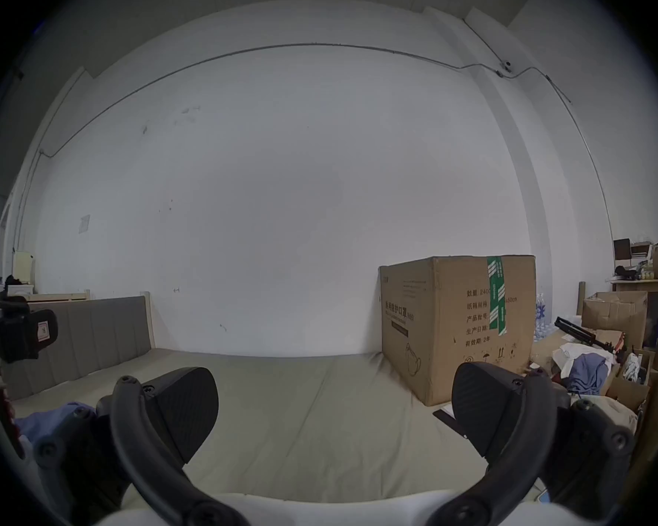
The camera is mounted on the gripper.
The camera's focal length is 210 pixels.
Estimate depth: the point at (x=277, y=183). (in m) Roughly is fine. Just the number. 1.2
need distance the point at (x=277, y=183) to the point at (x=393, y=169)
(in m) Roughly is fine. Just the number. 0.7
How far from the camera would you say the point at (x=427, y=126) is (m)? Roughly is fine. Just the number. 1.3
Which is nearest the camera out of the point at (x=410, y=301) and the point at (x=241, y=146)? point at (x=410, y=301)
